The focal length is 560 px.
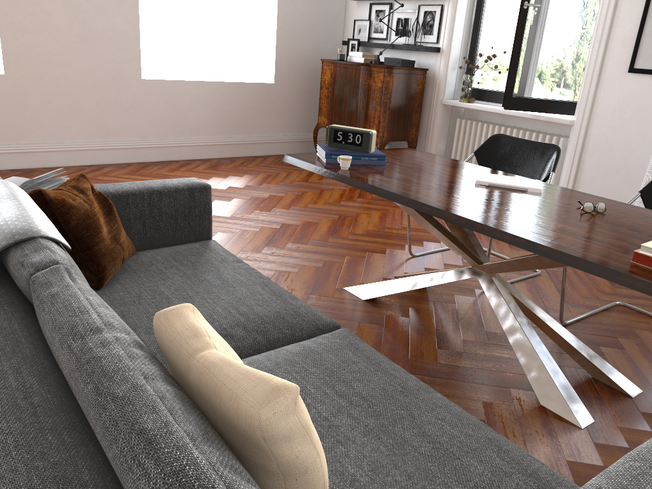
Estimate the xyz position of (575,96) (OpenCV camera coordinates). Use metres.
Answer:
(2.27, -1.45, 5.12)

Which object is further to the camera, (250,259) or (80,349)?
(250,259)

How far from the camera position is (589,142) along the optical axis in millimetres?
4904

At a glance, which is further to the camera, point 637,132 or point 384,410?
point 637,132

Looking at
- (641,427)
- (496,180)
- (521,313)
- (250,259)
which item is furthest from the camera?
(250,259)

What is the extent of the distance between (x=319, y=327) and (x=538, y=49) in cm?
405

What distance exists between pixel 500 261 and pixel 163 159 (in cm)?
469

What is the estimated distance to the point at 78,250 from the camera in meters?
2.19

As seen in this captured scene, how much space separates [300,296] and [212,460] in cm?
240

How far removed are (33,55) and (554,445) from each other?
544 cm

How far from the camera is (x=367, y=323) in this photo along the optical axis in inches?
117

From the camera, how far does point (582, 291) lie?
11.9ft

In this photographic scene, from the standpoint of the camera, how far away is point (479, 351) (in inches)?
109

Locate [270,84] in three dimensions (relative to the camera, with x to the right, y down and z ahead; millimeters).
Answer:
(-677, -2096, 6862)

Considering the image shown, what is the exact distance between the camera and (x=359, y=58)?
6.42m

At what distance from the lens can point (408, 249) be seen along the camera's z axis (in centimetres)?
396

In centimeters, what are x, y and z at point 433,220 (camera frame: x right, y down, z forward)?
(56, -19, 293)

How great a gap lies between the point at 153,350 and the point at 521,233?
4.52 ft

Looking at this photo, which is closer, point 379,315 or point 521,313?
point 521,313

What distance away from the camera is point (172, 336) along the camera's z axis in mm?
1147

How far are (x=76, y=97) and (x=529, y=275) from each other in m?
4.60

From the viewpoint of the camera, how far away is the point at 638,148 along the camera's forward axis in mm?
4590

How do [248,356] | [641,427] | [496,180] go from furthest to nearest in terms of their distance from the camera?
[496,180] → [641,427] → [248,356]
